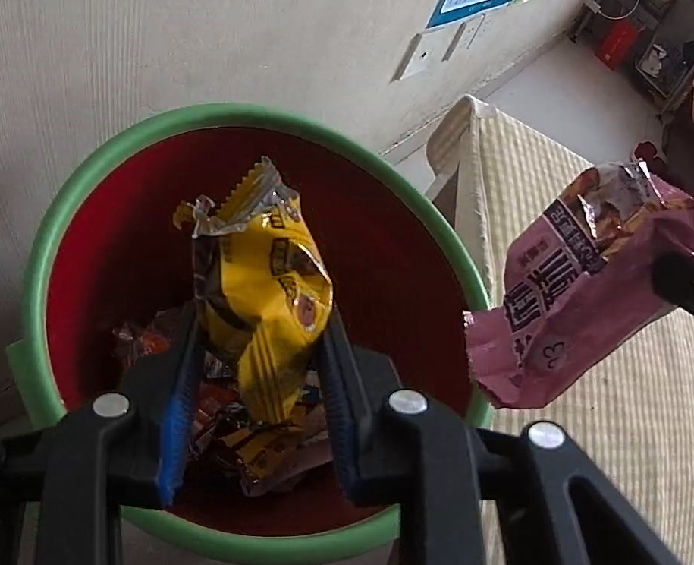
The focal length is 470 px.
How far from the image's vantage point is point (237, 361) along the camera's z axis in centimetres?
10.0

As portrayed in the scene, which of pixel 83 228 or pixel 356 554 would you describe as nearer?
pixel 356 554

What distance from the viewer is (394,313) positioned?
0.33 meters

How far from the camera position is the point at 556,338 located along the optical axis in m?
0.18

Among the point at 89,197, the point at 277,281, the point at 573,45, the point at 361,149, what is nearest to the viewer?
the point at 277,281

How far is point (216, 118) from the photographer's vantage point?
0.25 meters

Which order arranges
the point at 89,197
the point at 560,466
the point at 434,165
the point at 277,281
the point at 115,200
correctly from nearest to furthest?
the point at 560,466, the point at 277,281, the point at 89,197, the point at 115,200, the point at 434,165

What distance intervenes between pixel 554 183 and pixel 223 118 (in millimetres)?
308

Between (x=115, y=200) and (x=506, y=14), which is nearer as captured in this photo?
(x=115, y=200)

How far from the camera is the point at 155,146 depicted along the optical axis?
0.764ft

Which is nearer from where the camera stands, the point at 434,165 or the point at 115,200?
the point at 115,200

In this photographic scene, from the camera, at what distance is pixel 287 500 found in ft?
1.06

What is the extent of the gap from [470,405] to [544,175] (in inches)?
10.44

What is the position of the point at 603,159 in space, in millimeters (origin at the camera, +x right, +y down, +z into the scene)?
(928, -379, 1439)

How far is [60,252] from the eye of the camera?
19.2 cm

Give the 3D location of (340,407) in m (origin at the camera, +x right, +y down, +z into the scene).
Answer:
(-0.001, 0.023, 0.083)

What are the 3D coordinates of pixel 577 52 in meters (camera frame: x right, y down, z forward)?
(1.206, -1.055, 1.919)

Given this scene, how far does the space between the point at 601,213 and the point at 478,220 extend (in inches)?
6.47

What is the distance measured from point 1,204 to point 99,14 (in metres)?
0.15

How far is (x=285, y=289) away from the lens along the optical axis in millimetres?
104

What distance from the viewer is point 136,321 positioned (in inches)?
13.58

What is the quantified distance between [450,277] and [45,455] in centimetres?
24.6

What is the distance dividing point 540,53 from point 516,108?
527 mm
